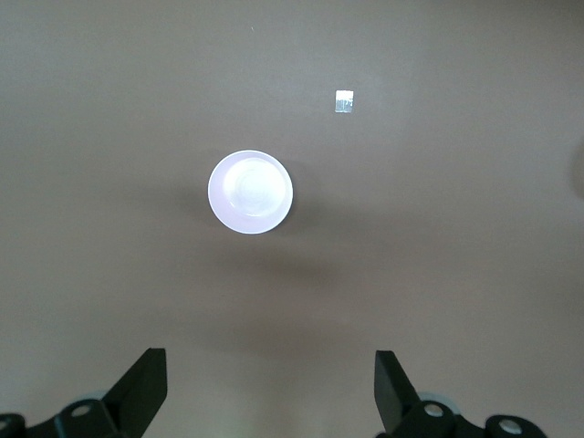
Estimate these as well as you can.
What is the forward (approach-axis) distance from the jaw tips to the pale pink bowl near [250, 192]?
The pale pink bowl near [250, 192]: 384 mm.
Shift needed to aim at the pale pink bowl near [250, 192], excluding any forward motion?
That's 58 mm left and 75 mm up.
